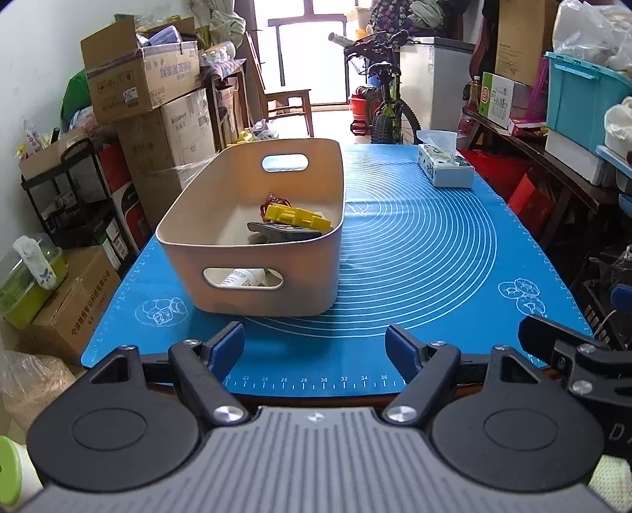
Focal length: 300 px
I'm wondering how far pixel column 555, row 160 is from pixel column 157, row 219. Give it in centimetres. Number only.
157.7

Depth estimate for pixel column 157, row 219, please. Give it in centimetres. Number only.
117.3

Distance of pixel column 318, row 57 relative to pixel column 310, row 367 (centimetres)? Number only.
335.4

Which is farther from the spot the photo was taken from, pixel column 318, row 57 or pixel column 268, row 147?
pixel column 318, row 57

